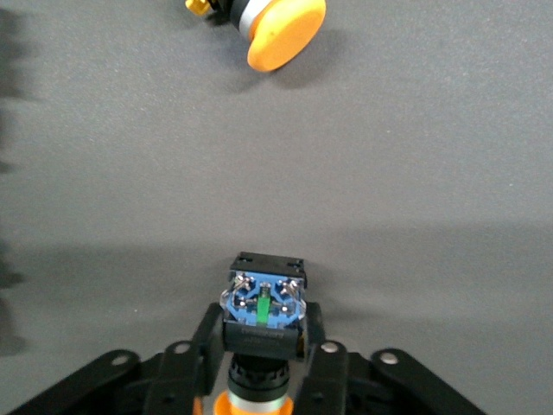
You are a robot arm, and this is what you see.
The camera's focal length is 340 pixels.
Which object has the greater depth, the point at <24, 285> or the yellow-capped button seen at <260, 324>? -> the point at <24, 285>
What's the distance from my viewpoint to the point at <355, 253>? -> 17 cm
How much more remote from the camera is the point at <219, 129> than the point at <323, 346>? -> 4 cm
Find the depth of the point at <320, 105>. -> 16 cm
